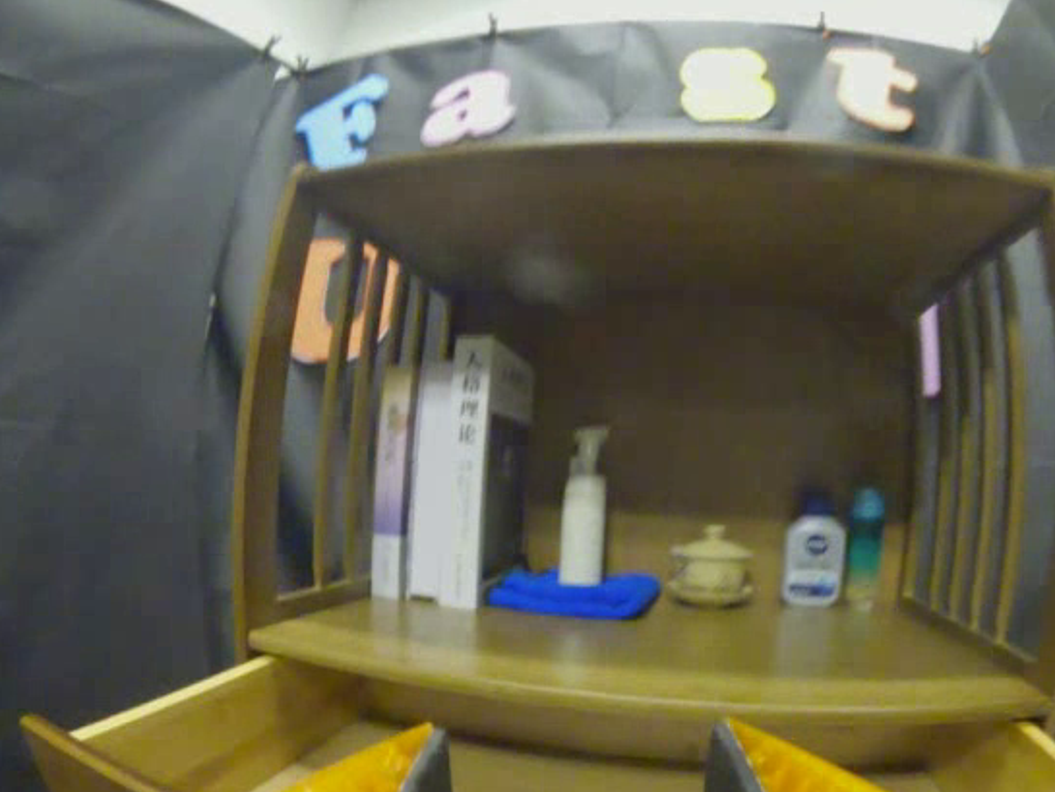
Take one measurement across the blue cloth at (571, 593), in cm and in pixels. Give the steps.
Physical size: about 14.5 cm
Edge pixels: (490, 591), (655, 597)
Apparent size = sqrt((655 - 490)^2 + (597 - 591)^2) = 165 px
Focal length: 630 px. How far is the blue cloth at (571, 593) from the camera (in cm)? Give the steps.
Depth = focal length * physical size / apparent size = 630 * 14.5 / 165 = 55.4 cm
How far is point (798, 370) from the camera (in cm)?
64.2
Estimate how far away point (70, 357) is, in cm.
76.1
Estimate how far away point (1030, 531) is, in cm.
76.7
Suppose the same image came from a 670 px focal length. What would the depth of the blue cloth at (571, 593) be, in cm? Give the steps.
Depth = focal length * physical size / apparent size = 670 * 14.5 / 165 = 58.9 cm
